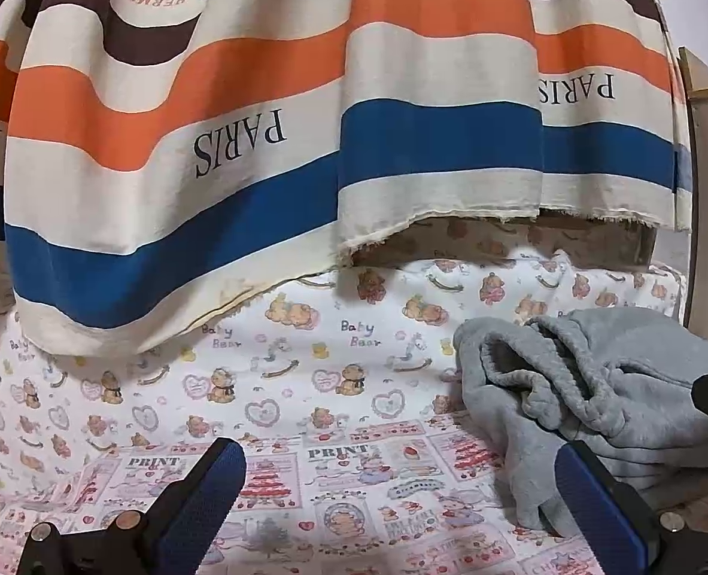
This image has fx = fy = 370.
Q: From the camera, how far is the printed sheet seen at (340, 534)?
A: It's about 20cm away.
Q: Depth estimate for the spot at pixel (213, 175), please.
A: About 28cm from the camera.
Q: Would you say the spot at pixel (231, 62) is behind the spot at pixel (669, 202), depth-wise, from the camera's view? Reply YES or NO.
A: NO
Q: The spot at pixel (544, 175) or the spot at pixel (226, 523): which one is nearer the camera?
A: The spot at pixel (226, 523) is closest.
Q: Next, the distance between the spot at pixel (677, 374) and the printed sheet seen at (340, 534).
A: Looks like 30cm.
